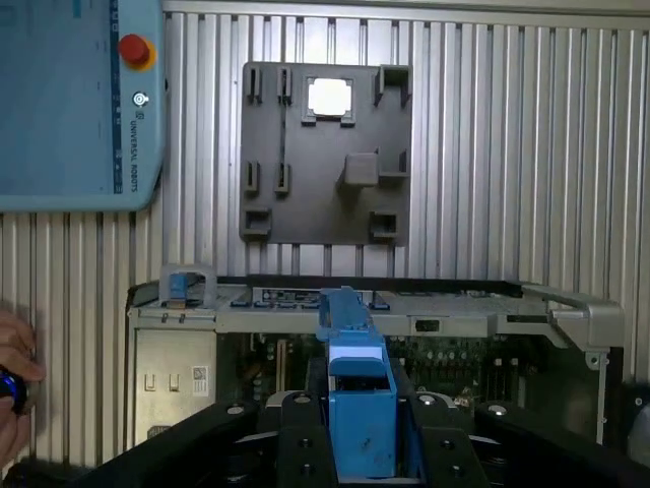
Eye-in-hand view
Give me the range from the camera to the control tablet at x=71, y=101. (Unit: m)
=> Estimated at 0.450 metres.
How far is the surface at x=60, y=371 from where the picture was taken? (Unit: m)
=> I'd estimate 0.494 metres.
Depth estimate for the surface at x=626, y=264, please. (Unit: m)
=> Roughly 0.503 metres from the viewpoint.
